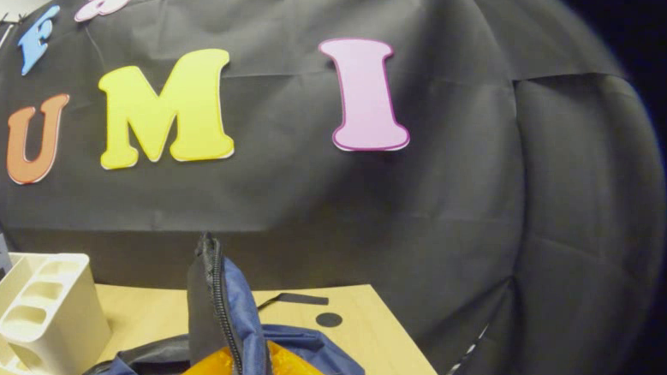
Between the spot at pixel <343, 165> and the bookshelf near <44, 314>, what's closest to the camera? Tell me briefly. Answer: Looks like the bookshelf near <44, 314>.
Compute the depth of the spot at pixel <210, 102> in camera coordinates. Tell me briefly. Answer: Close to 21.9 inches.
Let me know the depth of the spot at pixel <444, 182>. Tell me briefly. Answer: Maybe 24.6 inches.
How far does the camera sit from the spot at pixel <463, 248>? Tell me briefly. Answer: The spot at pixel <463, 248> sits about 24.5 inches away.
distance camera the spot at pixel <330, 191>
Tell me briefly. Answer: Depth: 23.5 inches.
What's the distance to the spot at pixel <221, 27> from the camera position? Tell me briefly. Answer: The camera is 21.9 inches from the spot at pixel <221, 27>.
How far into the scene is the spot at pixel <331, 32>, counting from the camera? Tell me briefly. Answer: Roughly 23.1 inches.
